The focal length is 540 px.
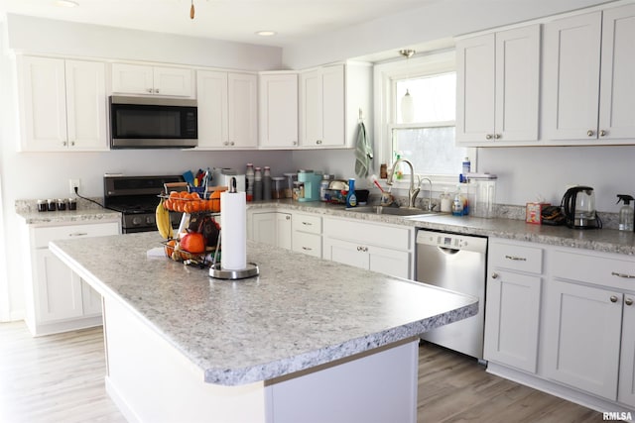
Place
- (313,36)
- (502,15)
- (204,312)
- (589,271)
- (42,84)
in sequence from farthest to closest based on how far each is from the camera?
(313,36) → (42,84) → (502,15) → (589,271) → (204,312)

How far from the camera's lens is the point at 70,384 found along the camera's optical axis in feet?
10.5

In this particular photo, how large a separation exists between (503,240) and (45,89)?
3513mm

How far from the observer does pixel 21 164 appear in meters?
4.36

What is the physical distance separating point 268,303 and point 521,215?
2.52 metres

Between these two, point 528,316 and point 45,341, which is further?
point 45,341

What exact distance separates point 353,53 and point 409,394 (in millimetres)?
3336

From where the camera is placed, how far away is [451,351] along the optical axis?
3658mm

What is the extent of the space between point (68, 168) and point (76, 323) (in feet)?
4.26

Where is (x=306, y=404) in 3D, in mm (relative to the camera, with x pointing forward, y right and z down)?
(1521, -32, 548)

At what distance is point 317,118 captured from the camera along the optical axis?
4.89 meters

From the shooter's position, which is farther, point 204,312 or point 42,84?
point 42,84

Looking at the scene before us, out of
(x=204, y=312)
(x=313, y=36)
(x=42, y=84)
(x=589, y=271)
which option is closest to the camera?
(x=204, y=312)

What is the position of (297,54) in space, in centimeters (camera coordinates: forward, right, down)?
(513, -19, -150)

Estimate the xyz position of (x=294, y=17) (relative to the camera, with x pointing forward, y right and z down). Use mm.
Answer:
(4215, -183, -1528)

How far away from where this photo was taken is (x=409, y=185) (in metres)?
4.50

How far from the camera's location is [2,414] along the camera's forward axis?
9.37ft

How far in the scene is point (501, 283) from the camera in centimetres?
316

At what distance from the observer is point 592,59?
2961 mm

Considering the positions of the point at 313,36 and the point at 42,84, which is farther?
the point at 313,36

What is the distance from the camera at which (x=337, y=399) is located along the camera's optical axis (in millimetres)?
1603

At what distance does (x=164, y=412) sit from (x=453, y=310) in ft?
4.43

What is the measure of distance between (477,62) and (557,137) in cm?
75
